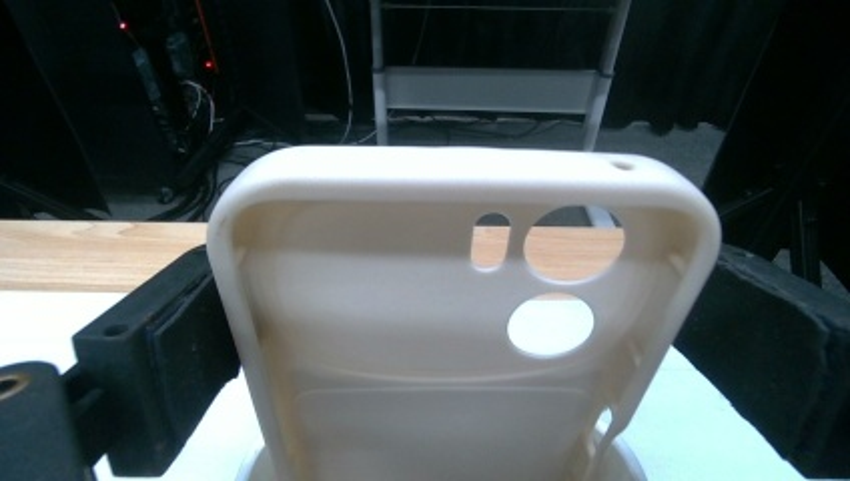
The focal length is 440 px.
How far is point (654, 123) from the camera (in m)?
2.015
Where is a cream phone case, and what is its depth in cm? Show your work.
Position in the image: (460, 301)
Endpoints: (227, 313), (686, 313)
Apparent size = 686 - 227 = 459 px
Actual size ≈ 7.7 cm
Distance = focal length × actual size / apparent size = 440 × 7.7 / 459 = 7.4 cm
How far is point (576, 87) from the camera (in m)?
1.524
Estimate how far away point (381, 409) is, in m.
0.093
